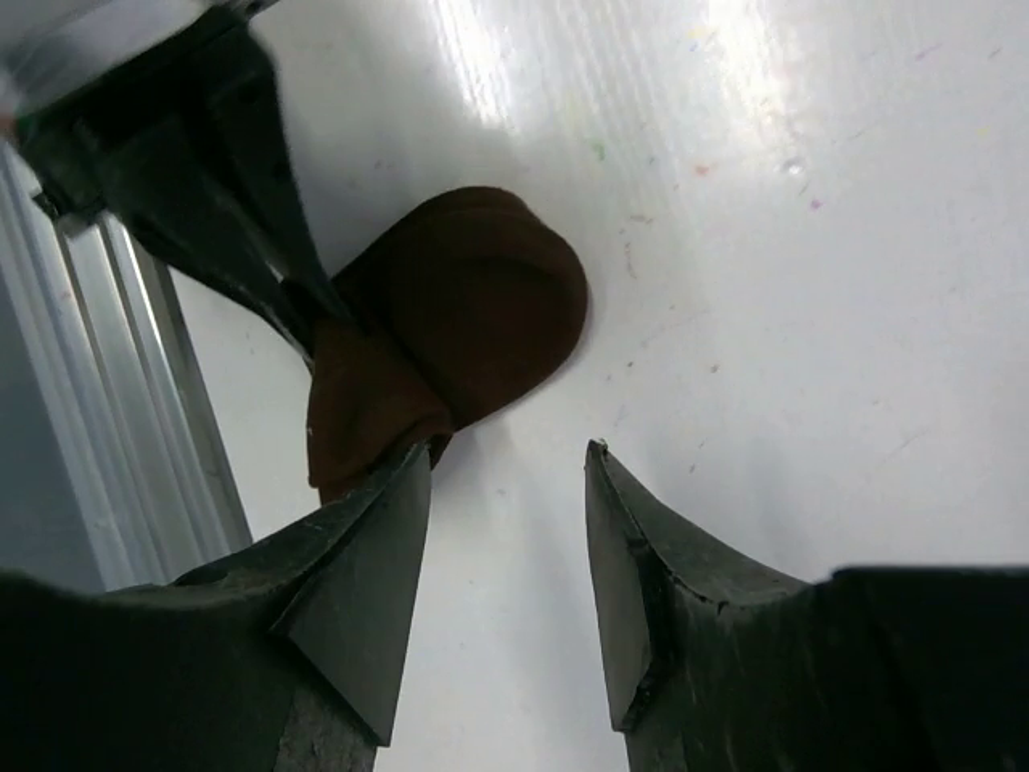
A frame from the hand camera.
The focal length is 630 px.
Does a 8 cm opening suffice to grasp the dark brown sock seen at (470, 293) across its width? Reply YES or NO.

NO

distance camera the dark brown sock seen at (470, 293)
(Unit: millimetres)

250 mm

